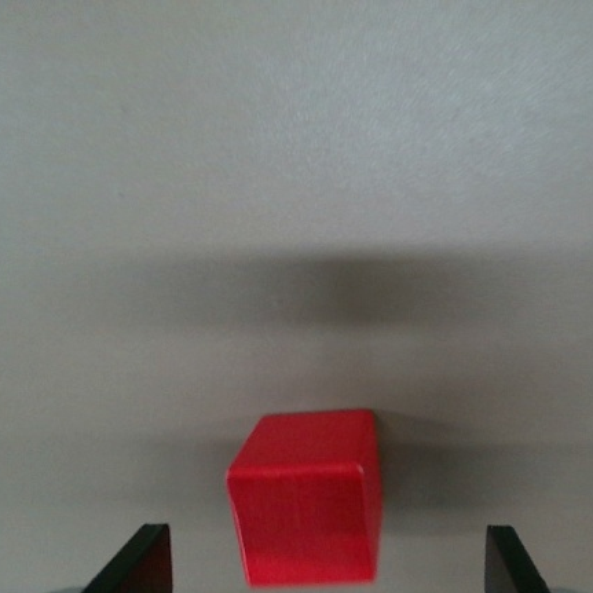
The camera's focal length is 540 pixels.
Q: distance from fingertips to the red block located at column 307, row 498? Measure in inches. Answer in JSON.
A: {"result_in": 0.9}
